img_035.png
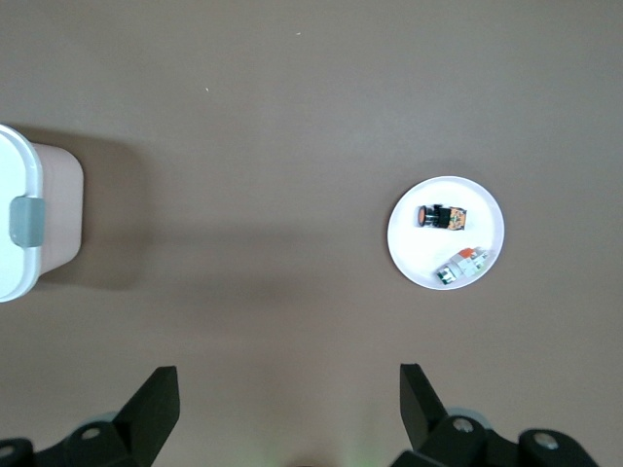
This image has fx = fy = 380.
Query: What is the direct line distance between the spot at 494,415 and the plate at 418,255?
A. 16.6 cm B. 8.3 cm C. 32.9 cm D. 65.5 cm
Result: C.
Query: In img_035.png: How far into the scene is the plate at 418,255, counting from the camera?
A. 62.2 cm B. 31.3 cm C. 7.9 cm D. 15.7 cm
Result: A.
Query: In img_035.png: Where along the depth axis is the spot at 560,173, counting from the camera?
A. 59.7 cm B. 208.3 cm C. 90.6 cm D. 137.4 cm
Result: A.
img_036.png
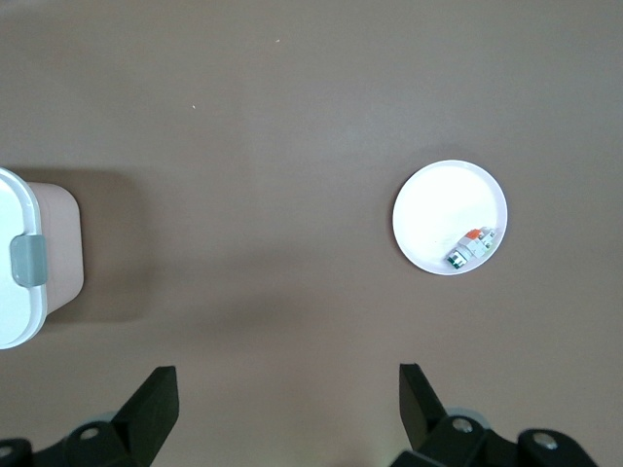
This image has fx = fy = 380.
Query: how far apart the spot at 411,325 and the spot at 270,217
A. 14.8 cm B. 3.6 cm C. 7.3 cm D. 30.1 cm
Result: D.
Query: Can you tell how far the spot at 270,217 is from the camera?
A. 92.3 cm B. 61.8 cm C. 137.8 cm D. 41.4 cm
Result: B.
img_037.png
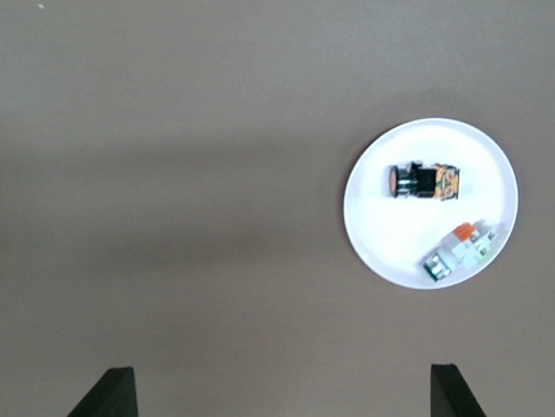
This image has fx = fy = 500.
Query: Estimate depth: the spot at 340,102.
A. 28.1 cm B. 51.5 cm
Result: B.
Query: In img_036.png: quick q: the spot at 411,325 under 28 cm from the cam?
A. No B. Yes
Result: A.
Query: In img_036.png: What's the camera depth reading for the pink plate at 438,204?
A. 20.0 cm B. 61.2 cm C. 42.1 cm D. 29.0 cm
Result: B.
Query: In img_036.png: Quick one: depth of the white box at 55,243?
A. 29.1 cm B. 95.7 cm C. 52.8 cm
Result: C.
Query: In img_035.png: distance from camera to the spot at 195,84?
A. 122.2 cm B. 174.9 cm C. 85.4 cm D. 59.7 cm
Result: D.
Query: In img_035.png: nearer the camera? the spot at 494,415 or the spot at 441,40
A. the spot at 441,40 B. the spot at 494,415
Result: A.
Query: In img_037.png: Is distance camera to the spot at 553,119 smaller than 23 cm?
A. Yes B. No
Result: B.
